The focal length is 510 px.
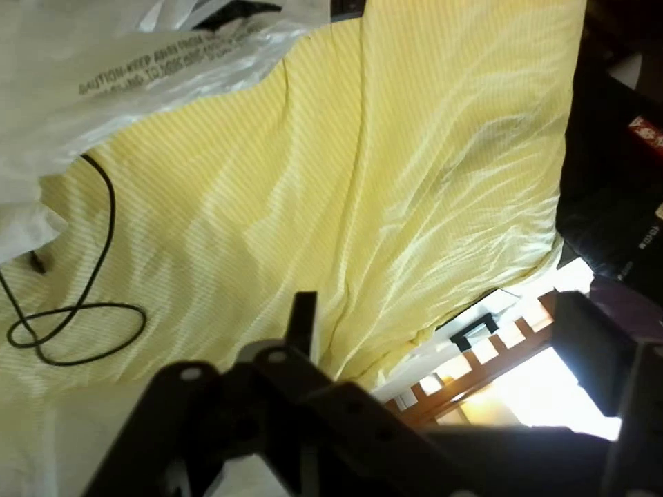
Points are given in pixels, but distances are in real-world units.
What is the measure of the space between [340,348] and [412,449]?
1.01m

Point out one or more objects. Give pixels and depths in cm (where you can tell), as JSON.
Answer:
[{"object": "yellow sheet", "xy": [286, 194], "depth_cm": 65.0}, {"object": "looped black cable", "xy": [112, 208]}]

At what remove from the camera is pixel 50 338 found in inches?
26.45

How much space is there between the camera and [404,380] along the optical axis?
1.48 m

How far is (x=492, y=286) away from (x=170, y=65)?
108.5cm

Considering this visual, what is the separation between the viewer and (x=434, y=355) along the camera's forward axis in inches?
54.96

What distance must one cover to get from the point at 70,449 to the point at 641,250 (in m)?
1.18

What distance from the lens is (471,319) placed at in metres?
1.27

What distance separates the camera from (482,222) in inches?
36.23

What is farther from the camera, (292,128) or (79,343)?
(79,343)

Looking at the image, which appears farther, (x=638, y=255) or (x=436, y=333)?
(x=436, y=333)

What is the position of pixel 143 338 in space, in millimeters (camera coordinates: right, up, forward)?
(-279, -134, 760)

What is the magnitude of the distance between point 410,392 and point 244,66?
150.6 cm

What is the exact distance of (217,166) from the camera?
567 millimetres

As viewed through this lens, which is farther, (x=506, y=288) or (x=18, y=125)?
(x=506, y=288)

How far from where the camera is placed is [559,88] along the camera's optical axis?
28.78 inches

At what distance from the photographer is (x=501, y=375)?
4.949ft

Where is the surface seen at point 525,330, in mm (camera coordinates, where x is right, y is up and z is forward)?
(587, -247, 1510)
